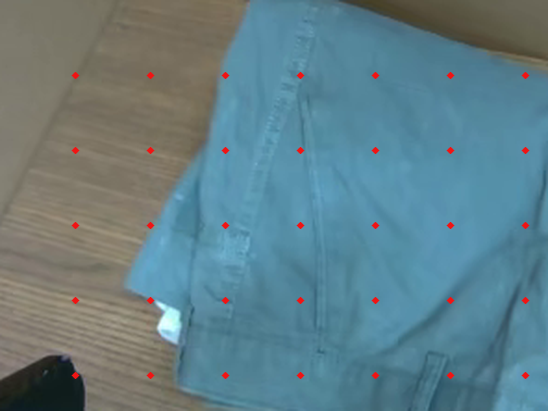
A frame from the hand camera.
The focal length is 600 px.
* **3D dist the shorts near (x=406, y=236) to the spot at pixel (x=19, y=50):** 334 millimetres
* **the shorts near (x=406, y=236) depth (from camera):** 340 millimetres
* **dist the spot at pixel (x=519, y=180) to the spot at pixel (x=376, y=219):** 85 millimetres
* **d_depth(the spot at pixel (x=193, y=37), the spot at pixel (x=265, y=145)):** 174 millimetres
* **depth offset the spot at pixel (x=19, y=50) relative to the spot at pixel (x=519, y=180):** 162 millimetres
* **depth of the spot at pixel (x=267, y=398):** 356 millimetres
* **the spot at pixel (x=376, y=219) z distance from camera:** 345 millimetres
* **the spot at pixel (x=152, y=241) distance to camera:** 372 millimetres
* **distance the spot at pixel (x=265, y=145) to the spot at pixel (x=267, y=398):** 148 millimetres
